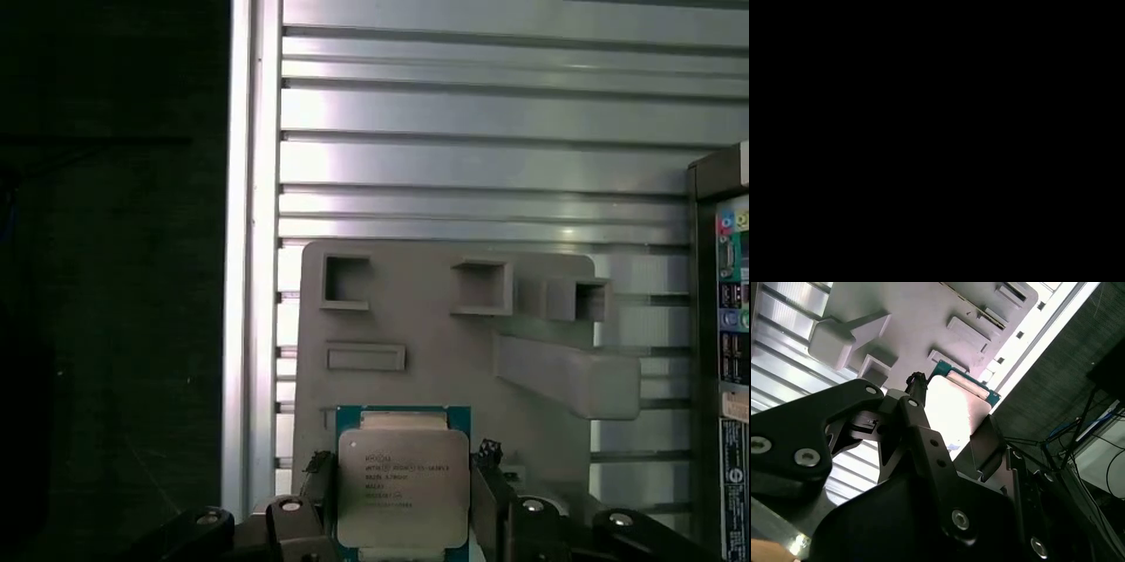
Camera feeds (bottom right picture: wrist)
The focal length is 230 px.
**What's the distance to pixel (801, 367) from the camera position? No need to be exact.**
14 in

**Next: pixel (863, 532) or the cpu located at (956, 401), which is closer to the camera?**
Pixel (863, 532)

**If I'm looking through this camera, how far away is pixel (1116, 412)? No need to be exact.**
38 in

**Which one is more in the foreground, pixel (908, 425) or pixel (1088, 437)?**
Pixel (908, 425)

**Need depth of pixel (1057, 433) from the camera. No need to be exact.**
47 in

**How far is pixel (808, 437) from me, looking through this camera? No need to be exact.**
3 in

